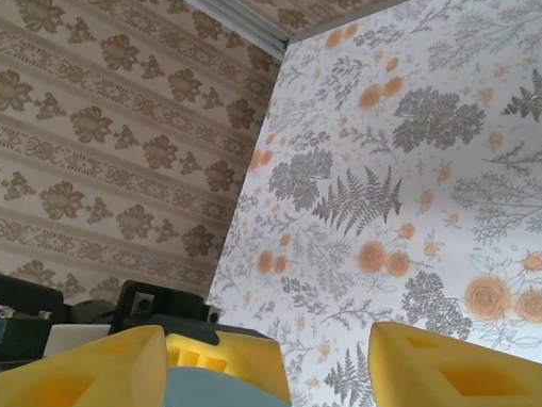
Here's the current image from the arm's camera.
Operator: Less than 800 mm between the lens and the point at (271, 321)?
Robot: yes
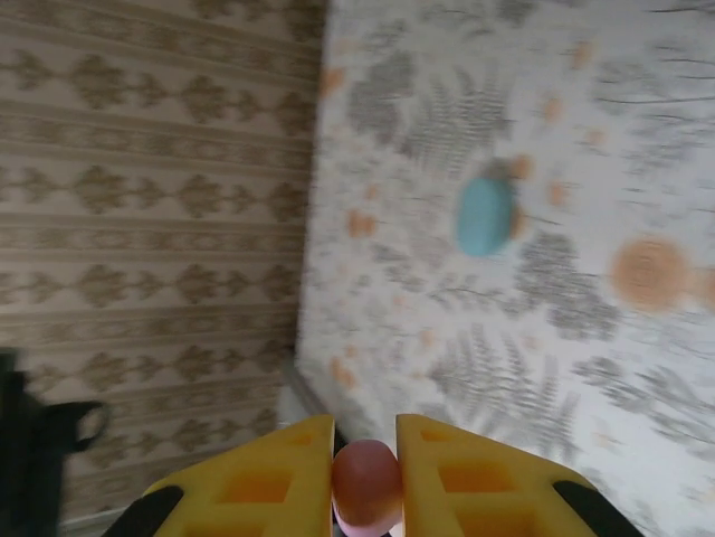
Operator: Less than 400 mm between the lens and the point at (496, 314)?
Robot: yes
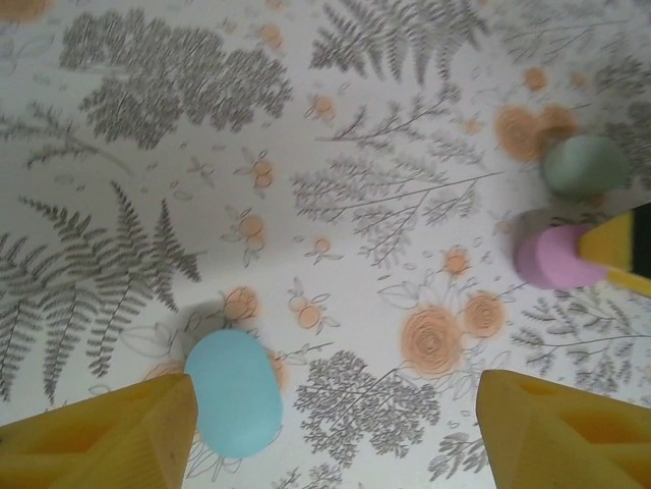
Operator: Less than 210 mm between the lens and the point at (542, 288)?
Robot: no
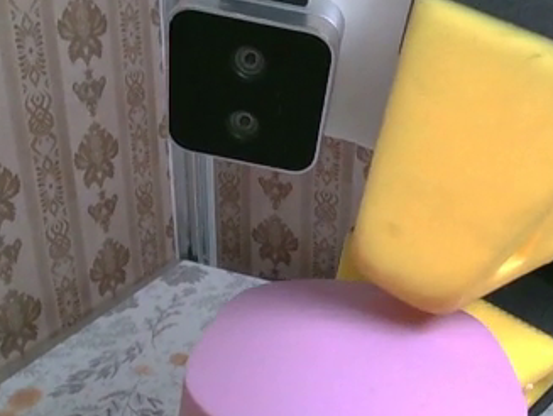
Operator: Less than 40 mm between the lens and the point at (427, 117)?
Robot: no
